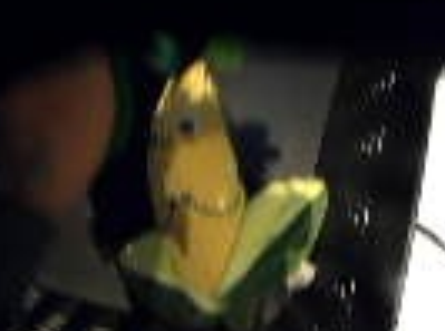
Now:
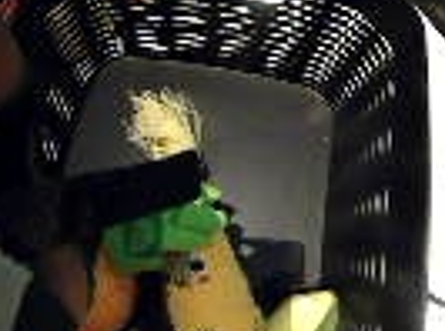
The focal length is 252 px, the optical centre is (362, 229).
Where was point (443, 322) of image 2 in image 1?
[435, 260]
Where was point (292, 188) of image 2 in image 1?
[297, 87]
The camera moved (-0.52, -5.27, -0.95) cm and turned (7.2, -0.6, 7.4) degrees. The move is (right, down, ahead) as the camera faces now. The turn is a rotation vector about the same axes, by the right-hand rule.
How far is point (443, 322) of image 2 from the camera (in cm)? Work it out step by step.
Match in image 1: (435, 260)
Lens distortion: too large to triangulate
Estimated depth ≈ 27.6 cm
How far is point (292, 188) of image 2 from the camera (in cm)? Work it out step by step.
Match in image 1: (297, 87)
Lens distortion: too large to triangulate
Estimated depth ≈ 21.8 cm
